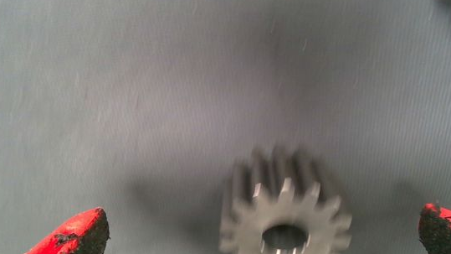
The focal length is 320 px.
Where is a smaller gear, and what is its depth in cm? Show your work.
Location: (284, 215)
Endpoints: (222, 212), (351, 218)
Span in the image = √((351 − 222)² + (218 − 212)²) = 129 px
Real span ≈ 4.1 cm
Depth = focal length × real span ÷ span in the image = 320 × 4.1 ÷ 129 = 10.2 cm
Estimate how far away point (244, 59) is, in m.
0.10
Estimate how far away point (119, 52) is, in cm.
10.0
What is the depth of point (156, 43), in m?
0.10
